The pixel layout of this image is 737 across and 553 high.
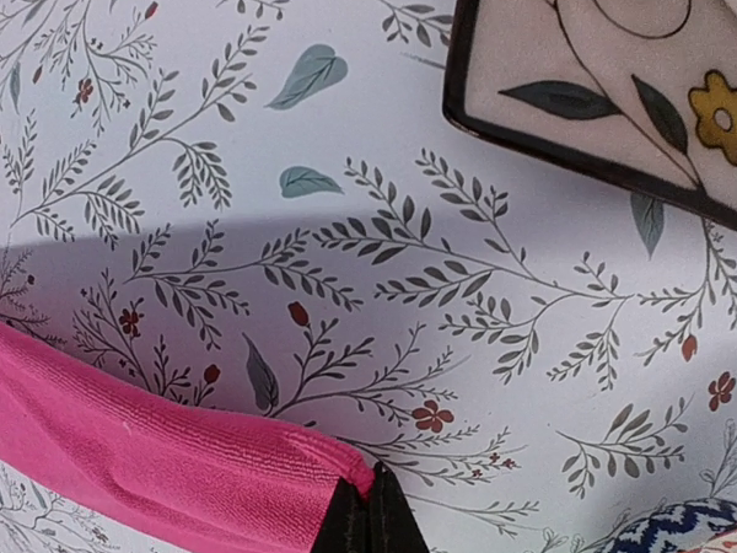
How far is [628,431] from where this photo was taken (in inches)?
5.50

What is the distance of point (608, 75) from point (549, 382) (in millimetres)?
110

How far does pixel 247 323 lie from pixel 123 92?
117mm

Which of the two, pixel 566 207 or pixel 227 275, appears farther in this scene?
pixel 227 275

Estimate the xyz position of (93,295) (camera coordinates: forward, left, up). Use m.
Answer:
(0.171, 0.132, -0.009)

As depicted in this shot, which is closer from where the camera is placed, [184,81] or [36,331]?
[184,81]

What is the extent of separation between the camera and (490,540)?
158 mm

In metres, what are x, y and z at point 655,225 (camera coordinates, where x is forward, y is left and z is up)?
(0.126, -0.103, 0.018)

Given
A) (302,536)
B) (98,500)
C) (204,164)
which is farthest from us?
(98,500)

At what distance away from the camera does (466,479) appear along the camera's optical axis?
0.507ft

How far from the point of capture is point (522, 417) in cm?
14.6

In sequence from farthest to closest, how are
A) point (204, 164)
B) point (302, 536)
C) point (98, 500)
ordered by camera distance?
point (98, 500)
point (204, 164)
point (302, 536)

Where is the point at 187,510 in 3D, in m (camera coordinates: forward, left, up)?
(0.143, 0.074, -0.097)

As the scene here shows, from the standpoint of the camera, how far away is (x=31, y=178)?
0.17 meters

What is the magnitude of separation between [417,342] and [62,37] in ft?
0.76

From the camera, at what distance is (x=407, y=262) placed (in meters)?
0.14

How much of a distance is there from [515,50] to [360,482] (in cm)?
12.7

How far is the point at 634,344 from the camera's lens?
5.28 inches

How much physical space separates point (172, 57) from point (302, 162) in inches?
3.04

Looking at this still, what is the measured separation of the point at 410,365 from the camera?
0.492 ft

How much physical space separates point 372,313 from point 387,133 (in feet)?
0.21

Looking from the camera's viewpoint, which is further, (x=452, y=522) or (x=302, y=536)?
(x=452, y=522)

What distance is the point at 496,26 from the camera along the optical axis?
11.0cm
